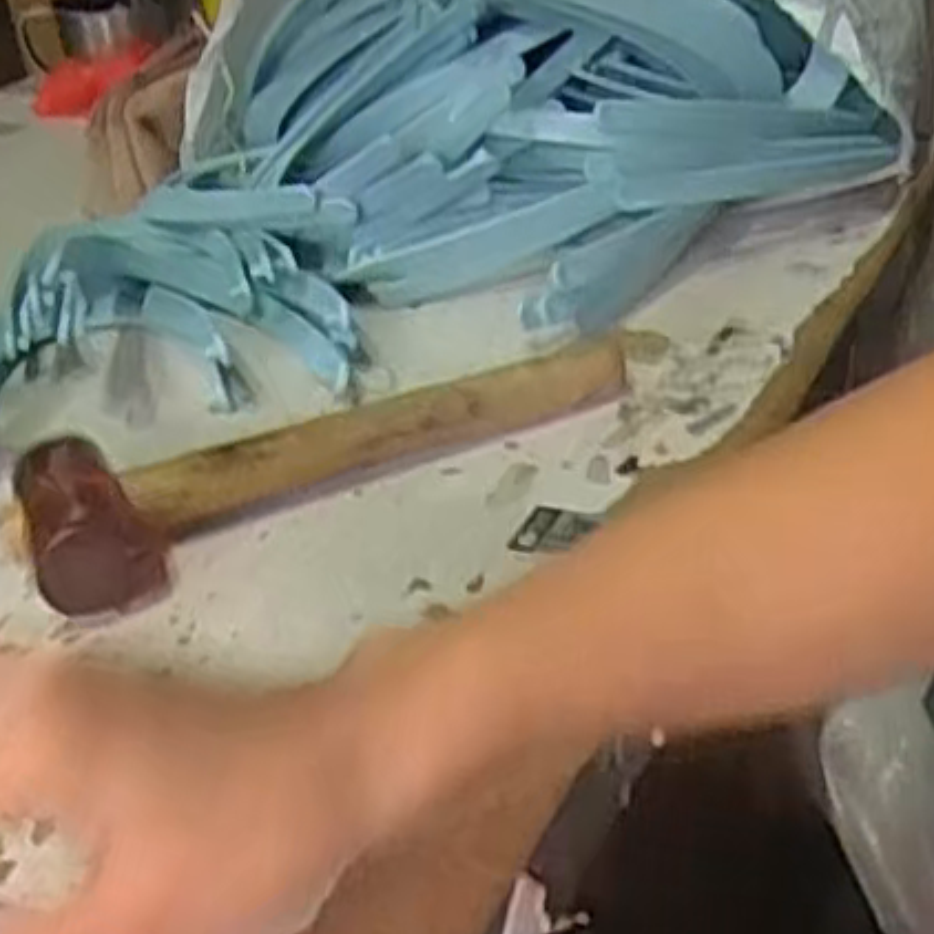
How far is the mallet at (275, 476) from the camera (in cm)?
61.0
